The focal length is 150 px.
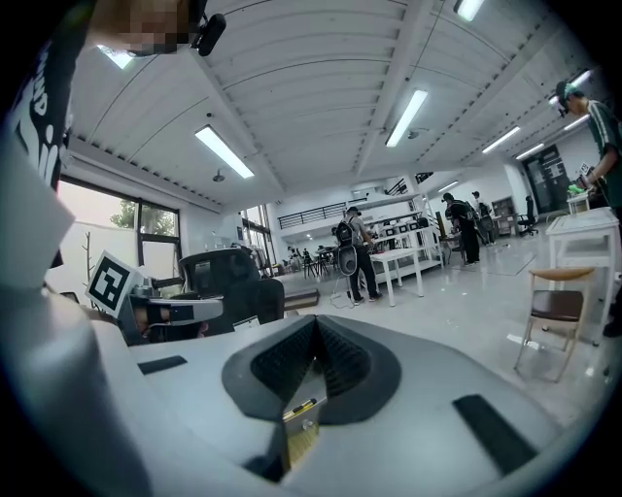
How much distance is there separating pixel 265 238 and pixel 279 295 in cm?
398.3

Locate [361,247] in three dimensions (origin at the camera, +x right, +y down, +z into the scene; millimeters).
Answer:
(789, 22, 2338)

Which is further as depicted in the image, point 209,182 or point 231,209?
point 231,209

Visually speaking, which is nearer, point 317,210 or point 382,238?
point 382,238

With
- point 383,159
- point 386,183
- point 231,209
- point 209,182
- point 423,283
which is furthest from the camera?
point 386,183

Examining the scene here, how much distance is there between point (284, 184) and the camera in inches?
138.71

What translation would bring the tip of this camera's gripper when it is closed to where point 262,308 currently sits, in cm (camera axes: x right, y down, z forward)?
(-19.0, 19.4, 43.0)

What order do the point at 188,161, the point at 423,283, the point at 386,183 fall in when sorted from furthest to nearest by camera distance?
1. the point at 386,183
2. the point at 423,283
3. the point at 188,161

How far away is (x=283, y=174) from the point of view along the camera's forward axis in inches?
122.49

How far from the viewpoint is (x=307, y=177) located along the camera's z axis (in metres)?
3.464

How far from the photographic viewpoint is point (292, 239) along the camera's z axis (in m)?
4.418

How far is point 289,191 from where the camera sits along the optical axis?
3.622 meters

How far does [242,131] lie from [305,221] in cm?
294.9

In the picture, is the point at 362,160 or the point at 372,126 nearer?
the point at 372,126

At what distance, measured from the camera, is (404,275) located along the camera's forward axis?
2.725 m

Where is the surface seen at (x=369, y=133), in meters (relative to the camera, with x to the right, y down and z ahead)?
(0.997, -1.971, 2.111)

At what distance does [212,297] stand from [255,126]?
225.5 cm

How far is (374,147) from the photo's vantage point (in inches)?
101.73

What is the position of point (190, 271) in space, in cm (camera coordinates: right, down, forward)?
(-49.0, 10.3, 48.7)

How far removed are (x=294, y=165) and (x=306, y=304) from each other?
289.4 cm

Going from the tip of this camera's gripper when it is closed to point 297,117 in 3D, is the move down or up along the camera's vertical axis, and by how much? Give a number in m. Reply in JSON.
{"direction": "up", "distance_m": 1.855}

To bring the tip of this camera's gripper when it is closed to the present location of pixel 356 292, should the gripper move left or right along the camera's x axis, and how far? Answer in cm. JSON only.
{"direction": "right", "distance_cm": 76.4}

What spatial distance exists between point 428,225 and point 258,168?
3912 millimetres

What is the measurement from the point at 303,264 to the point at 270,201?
201.2 centimetres

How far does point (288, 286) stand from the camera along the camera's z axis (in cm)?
413.2

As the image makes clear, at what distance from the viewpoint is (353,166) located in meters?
3.314

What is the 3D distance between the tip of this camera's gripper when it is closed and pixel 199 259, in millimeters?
536
